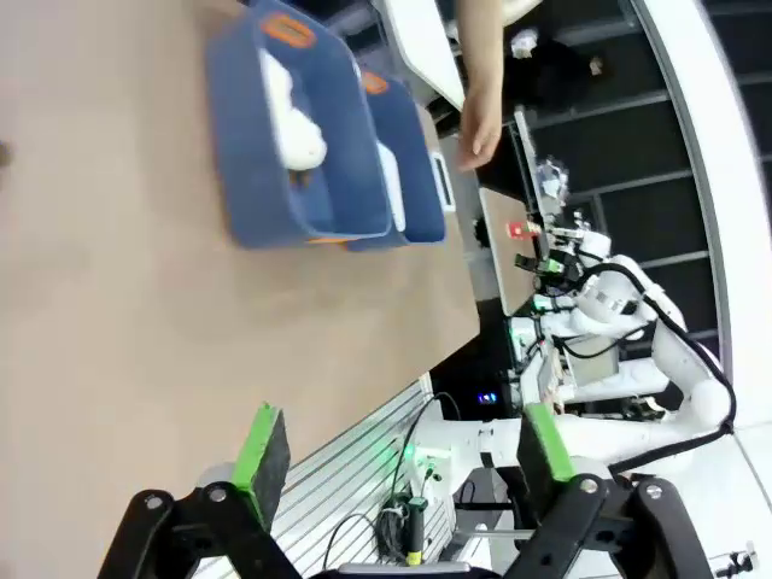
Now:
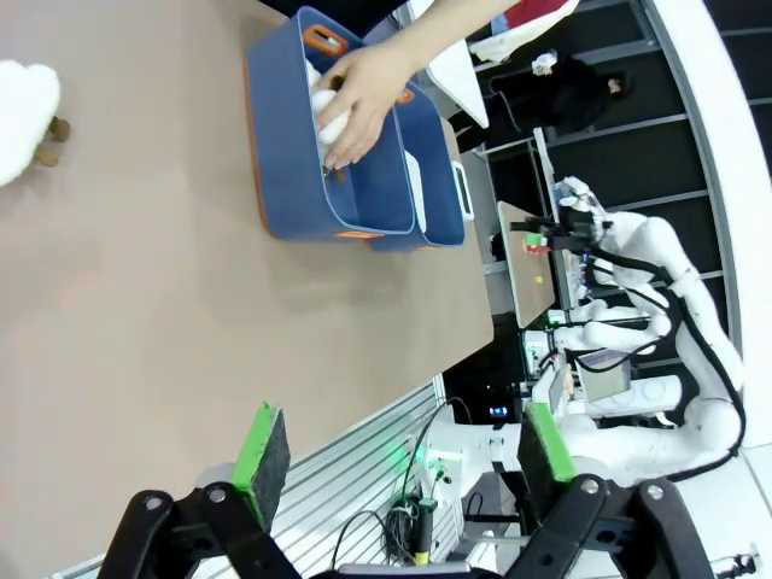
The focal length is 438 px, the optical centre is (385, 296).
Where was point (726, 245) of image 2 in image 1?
[712, 227]
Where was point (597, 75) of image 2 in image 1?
[578, 55]
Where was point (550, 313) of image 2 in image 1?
[536, 298]
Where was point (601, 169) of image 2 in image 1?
[584, 150]
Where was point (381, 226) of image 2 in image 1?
[355, 229]
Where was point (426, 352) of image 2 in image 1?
[412, 352]
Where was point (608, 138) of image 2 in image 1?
[590, 119]
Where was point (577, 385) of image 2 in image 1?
[565, 369]
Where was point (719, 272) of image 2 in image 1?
[706, 252]
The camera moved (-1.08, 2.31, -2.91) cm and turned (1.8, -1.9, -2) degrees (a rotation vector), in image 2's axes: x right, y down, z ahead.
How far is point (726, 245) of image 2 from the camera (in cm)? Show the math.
In image 1: (712, 227)
Lens distortion: too large to triangulate
Depth by eye: about 353.9 cm
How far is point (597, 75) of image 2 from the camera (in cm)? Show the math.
In image 1: (578, 55)
Lens distortion: too large to triangulate
Depth by eye: about 261.7 cm
